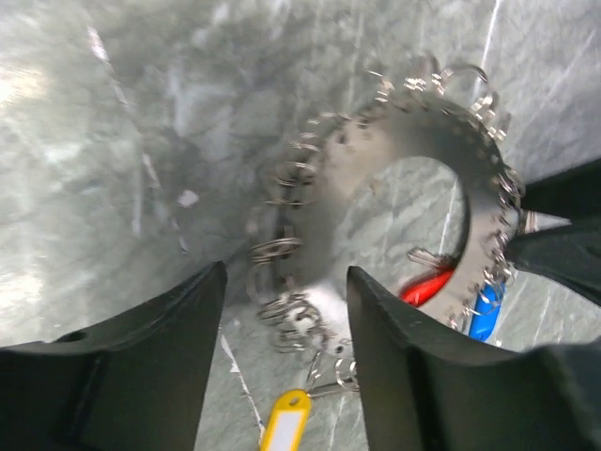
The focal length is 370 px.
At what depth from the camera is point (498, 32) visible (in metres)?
0.180

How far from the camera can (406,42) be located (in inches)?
6.29

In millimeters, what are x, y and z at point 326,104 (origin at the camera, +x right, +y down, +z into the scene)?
(11, -51, 152)

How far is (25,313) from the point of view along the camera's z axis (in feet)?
0.418

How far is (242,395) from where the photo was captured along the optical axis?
17.9cm

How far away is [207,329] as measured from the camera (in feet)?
0.406

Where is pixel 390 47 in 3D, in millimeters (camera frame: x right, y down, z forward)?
(39, -78, 157)

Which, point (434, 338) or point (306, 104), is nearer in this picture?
point (434, 338)

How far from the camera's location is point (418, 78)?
168mm

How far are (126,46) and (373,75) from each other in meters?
0.097

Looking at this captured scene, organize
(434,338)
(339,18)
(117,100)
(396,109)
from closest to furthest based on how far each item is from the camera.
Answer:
(434,338)
(117,100)
(339,18)
(396,109)

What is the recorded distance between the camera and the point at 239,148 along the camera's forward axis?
143 mm

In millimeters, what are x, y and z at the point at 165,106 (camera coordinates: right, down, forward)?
(-46, -42, 127)

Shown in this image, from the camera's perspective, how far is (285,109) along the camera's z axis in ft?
0.477

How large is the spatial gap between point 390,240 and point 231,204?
87mm

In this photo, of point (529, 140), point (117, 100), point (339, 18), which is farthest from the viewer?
point (529, 140)

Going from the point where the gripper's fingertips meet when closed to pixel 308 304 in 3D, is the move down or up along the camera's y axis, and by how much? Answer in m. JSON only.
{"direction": "down", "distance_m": 0.020}

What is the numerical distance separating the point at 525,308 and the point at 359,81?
0.709 feet

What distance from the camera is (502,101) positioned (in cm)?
19.5

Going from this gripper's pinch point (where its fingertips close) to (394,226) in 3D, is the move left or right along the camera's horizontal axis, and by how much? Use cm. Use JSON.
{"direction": "right", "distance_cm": 5.5}

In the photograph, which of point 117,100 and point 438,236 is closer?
point 117,100

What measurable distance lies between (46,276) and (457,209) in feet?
0.639

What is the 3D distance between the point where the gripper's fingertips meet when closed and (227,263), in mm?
25

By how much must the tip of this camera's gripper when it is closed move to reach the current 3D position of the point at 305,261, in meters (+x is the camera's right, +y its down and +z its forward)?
(0.009, -0.002, 0.021)

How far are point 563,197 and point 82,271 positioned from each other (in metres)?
0.242

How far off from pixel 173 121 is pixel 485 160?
6.20 inches
